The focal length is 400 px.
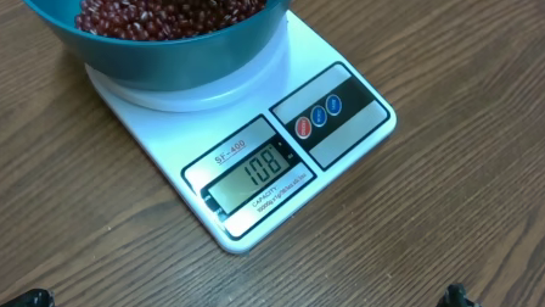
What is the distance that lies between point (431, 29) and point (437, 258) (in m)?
0.195

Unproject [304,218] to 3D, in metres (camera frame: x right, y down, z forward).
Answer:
(0.020, 0.042, 0.255)

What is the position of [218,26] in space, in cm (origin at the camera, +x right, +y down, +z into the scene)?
(-3.5, -8.0, 25.3)

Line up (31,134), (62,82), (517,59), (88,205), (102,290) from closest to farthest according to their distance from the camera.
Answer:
1. (102,290)
2. (88,205)
3. (31,134)
4. (62,82)
5. (517,59)

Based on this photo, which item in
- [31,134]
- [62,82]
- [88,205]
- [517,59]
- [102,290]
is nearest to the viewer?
[102,290]

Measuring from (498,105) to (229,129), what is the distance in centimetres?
20.8

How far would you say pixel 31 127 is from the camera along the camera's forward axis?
0.269 m

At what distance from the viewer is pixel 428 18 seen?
34.8 centimetres

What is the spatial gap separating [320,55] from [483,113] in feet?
0.431

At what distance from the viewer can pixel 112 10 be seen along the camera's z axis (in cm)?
24.9

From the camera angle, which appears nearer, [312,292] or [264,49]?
[312,292]

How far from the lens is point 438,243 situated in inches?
10.05

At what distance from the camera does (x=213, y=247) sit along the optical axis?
24.1 centimetres

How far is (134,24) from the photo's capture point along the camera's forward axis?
0.242 metres

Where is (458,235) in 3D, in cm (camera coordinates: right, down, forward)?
(12.0, 5.3, 25.9)

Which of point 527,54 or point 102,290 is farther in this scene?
point 527,54

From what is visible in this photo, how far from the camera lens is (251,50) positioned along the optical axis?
0.736 ft

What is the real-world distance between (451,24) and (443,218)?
0.581ft

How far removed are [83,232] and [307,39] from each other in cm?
20.3

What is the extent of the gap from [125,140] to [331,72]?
15.2cm

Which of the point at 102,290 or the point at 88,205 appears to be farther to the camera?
the point at 88,205

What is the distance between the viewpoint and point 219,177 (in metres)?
0.242

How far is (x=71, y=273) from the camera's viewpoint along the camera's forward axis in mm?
226
